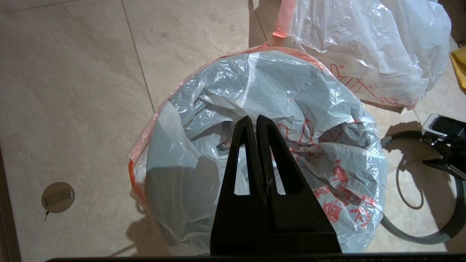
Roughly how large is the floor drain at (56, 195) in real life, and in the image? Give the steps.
Actual span ~ 6.0 cm
Opposite edges: (47, 187), (68, 207)
Span in pixels = sqrt((68 - 47)**2 + (207 - 187)**2) = 29 px
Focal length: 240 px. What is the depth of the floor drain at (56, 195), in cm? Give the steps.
Distance = focal length * actual span / span in pixels = 240 * 6.0 / 29 = 49.7 cm
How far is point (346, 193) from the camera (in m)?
0.26
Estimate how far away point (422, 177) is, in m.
0.56
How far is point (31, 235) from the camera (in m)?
0.45
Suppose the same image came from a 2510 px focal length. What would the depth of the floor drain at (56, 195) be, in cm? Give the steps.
Distance = focal length * actual span / span in pixels = 2510 * 6.0 / 29 = 519.3 cm
